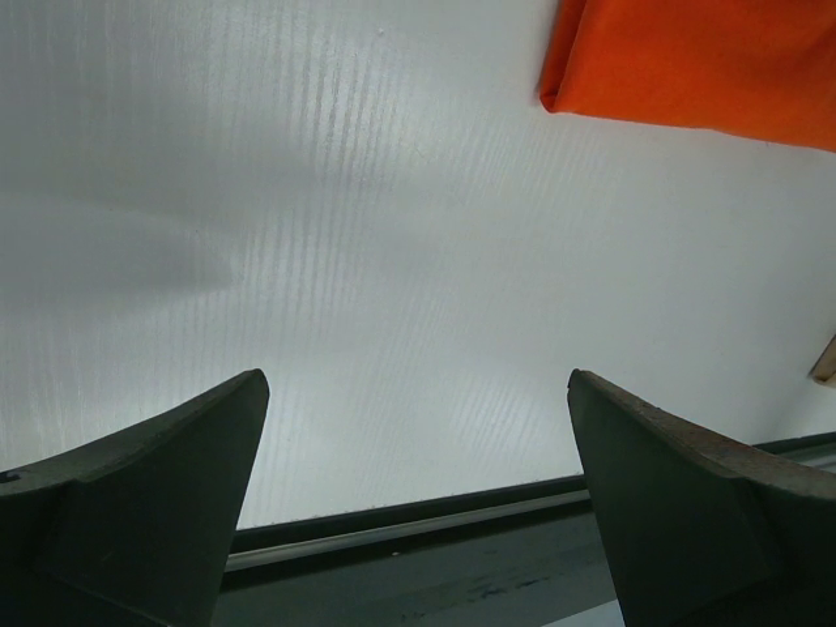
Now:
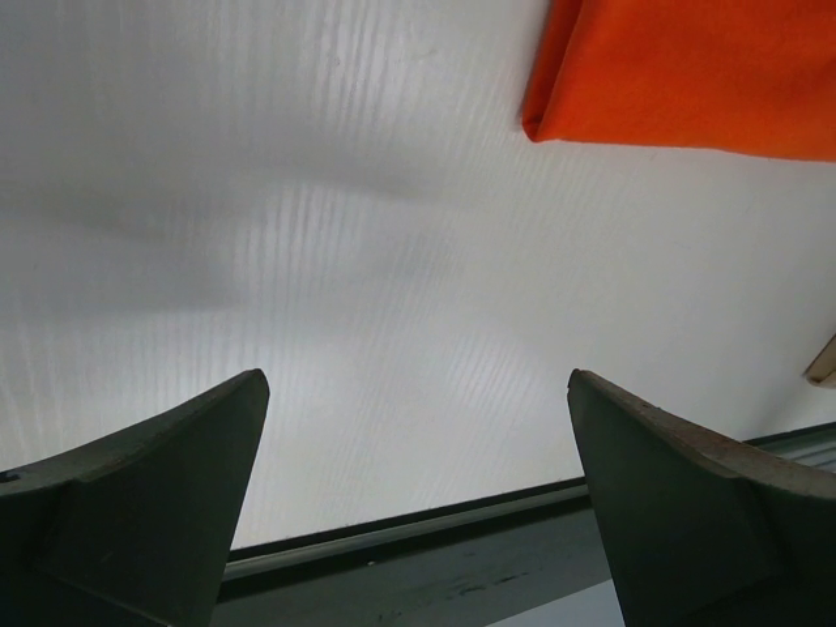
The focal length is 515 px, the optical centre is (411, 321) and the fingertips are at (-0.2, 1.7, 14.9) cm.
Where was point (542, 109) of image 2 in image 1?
[557, 82]
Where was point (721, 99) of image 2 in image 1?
[716, 78]
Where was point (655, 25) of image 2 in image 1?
[655, 5]
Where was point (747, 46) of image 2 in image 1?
[738, 27]
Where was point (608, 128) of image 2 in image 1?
[616, 102]
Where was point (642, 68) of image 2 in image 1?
[645, 45]
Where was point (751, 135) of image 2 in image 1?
[745, 114]
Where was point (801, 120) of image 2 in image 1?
[790, 102]
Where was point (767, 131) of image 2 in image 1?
[760, 110]
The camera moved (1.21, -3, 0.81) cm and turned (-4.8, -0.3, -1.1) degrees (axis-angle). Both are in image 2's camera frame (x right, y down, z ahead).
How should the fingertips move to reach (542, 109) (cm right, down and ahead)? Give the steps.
Match in image 1: (557, 82)
Lens distortion: small
Without the rotation = (557, 82) rotated by (4.8, 0.3, 1.1) degrees = (572, 30)
Shift in y = 30 - 109 = -79 px
Pixels from centre = 30 - 321 = -291 px
Depth = (focal length * move down - pixels from centre * move ahead) / shift = (515 * (-3) - (-291) * 0.81) / (-79) = (-1545 - (-235.71)) / (-79) = -1309.29 / (-79) = 16.6 cm
Right of the camera = (x - centre x) * depth / focal length = (542 - 411) * 16.6 / 515 = 4.2 cm
Down from the camera = (y - centre y) * depth / focal length = (109 - 321) * 16.6 / 515 = -6.8 cm
From the fingertips = (right, down, depth) - fingertips = (4.2, -6.8, 16.6) - (-0.2, 1.7, 14.9) = (4.4, -8.5, 1.7) cm
Between the fingers? no
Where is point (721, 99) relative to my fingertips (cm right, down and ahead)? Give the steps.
Match in image 1: (716, 78)
Lens distortion: small
Without the rotation = (716, 78) rotated by (4.8, 0.3, 1.1) degrees = (739, 28)
Shift in y = 28 - 99 = -71 px
Pixels from centre = 28 - 321 = -293 px
Depth = (focal length * move down - pixels from centre * move ahead) / shift = (515 * (-3) - (-293) * 0.81) / (-71) = (-1545 - (-237.33)) / (-71) = -1307.67 / (-71) = 18.4 cm
Right of the camera ≈ 11.4 cm
Down from the camera ≈ -8.1 cm
From the fingertips = (right, down, depth) - fingertips = (11.4, -8.1, 18.4) - (-0.2, 1.7, 14.9) = (11.6, -9.8, 3.5) cm
Between the fingers? no
